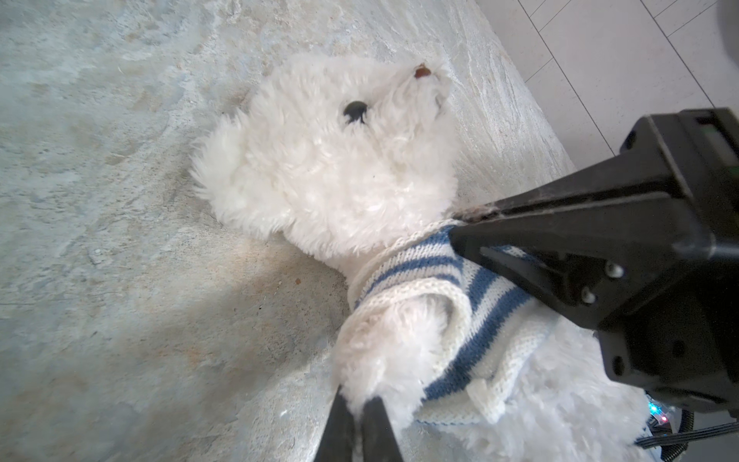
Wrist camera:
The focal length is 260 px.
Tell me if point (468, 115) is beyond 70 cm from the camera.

nope

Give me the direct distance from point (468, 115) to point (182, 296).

39.7 cm

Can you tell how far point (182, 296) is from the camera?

14.1 cm

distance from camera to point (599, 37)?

48.2 cm

